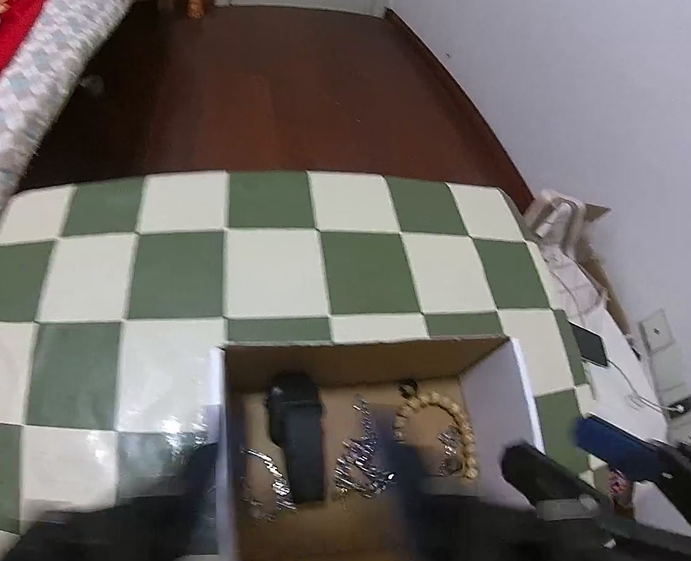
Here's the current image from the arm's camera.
How much farther from the camera is pixel (x=577, y=233) than pixel (x=503, y=513)? 68.3 cm
Which has the lower depth value, pixel (x=301, y=125) or pixel (x=388, y=548)? pixel (x=388, y=548)
Tell me the distance from the camera to pixel (x=398, y=255). 33.1 cm
camera to pixel (x=426, y=441) longer than camera to pixel (x=398, y=115)? (Y/N) N
What's the length of the vector from pixel (x=503, y=513) to pixel (x=398, y=255)? 26.8 cm
